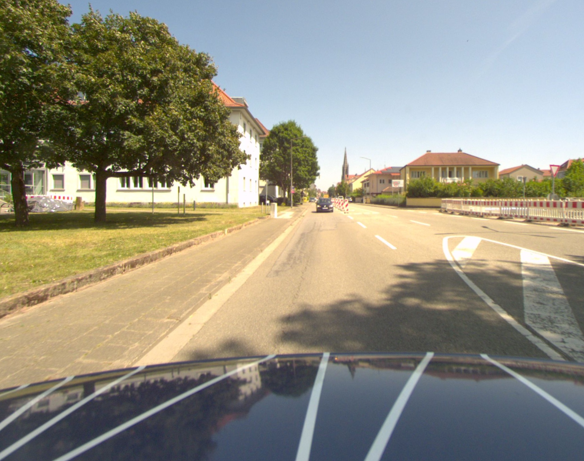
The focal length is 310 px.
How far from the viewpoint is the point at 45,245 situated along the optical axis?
9106 mm

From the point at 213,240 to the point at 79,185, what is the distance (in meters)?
29.9

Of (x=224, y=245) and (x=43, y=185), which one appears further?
(x=43, y=185)

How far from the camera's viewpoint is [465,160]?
48969 mm

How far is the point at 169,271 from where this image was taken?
23.0 feet

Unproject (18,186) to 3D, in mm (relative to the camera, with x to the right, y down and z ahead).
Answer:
(-11925, -2038, 14934)

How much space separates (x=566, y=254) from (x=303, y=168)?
36.7 metres

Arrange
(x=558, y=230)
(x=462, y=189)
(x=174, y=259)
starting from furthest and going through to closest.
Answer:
(x=462, y=189) > (x=558, y=230) > (x=174, y=259)

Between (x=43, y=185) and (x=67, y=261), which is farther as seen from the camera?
(x=43, y=185)

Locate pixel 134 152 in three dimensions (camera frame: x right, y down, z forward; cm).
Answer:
(-559, -288, 1158)

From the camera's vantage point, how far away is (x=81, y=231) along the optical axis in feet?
46.0

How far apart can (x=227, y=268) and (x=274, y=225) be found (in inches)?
385

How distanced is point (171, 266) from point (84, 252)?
7.31ft

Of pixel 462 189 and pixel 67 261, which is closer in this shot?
pixel 67 261

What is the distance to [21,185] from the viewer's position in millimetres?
15017

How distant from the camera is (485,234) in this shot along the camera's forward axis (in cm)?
1086

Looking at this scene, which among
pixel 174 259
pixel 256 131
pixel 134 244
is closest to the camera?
pixel 174 259

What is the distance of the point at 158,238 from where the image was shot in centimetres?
1021

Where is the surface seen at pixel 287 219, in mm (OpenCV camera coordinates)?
(-182, -844, 21283)

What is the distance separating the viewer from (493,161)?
47.4 m

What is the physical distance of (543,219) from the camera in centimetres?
1279

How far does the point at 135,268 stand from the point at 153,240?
11.1 ft

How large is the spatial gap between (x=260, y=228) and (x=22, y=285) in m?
10.5
